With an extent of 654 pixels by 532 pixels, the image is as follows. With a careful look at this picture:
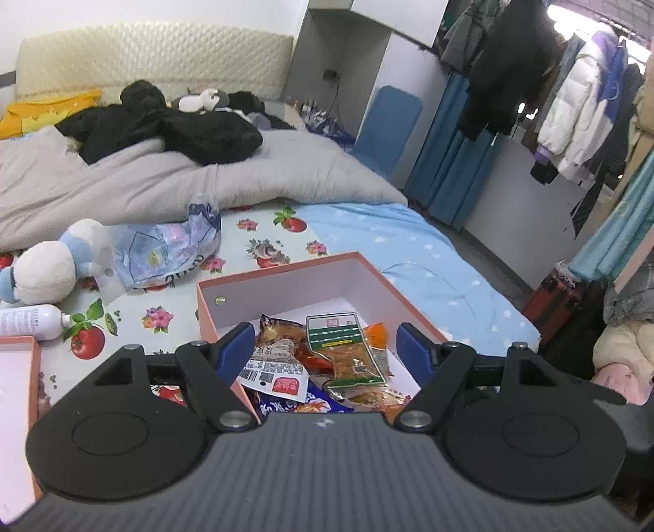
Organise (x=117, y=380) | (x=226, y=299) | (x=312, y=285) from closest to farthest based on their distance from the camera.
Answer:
(x=117, y=380) < (x=226, y=299) < (x=312, y=285)

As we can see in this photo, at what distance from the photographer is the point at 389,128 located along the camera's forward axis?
1736 millimetres

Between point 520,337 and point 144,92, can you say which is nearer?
point 520,337

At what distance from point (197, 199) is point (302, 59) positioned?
170.2 centimetres

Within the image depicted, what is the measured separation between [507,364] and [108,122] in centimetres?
112.3

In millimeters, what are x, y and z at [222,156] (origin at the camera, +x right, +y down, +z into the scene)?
(-300, -290, 813)

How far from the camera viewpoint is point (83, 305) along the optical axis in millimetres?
422

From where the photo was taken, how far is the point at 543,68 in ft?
3.300

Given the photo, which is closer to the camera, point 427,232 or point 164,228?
point 164,228

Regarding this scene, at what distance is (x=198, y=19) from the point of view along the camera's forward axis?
1309 mm

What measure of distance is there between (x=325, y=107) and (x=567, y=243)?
2.028m

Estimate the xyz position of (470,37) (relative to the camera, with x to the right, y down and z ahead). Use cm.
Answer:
(72.2, -110.5, 111.4)

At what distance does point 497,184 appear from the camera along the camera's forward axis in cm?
205.6

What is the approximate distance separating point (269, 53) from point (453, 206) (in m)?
1.785

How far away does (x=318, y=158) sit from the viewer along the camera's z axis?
101.0cm

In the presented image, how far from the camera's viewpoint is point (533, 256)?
6.267 ft

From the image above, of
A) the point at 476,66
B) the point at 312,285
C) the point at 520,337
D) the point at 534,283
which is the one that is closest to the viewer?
the point at 312,285

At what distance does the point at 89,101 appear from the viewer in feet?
3.630

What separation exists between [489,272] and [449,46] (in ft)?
5.246

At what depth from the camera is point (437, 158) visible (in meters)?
2.309

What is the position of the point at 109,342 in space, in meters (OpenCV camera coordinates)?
(-0.355, 0.139, 0.393)

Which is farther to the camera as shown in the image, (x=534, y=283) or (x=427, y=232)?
(x=534, y=283)

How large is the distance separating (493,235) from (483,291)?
166.3cm
